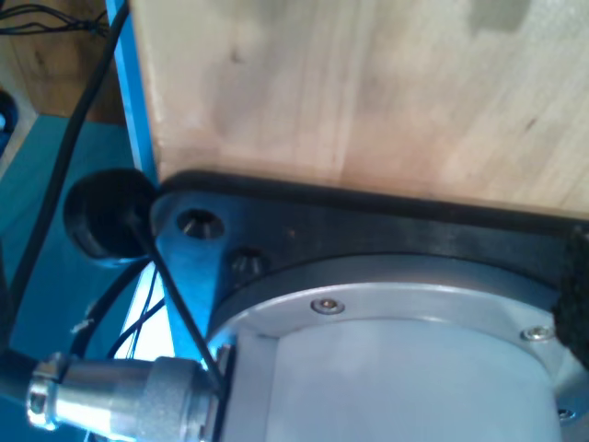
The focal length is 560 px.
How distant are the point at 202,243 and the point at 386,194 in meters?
0.05

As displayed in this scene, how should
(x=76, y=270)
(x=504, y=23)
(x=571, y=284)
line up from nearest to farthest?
(x=504, y=23)
(x=571, y=284)
(x=76, y=270)

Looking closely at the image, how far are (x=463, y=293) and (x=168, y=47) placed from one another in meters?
0.09

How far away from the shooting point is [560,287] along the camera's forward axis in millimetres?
133

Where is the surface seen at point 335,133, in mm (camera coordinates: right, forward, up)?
(9, 114, 18)

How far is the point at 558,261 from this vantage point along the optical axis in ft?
0.43

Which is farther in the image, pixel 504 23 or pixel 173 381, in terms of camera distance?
pixel 173 381

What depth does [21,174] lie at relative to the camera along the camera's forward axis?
1076mm

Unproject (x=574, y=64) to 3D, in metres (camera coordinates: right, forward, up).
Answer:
(0.049, 0.097, 0.027)

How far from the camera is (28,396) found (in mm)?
146

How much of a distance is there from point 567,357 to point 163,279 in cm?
10.9

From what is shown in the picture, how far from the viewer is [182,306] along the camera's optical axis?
142 millimetres

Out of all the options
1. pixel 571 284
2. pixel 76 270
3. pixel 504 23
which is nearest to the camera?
pixel 504 23

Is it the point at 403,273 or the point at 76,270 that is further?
the point at 76,270

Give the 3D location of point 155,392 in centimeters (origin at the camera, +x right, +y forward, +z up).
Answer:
(-3.6, 14.9, -4.4)

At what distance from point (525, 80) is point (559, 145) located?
0.02 m

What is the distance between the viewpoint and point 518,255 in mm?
130

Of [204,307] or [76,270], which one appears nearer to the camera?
[204,307]

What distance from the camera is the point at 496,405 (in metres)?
0.13

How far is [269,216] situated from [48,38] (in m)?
1.03

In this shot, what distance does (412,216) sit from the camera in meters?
0.12

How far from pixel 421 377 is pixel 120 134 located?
107.4 cm

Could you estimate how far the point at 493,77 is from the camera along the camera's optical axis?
3.97 inches
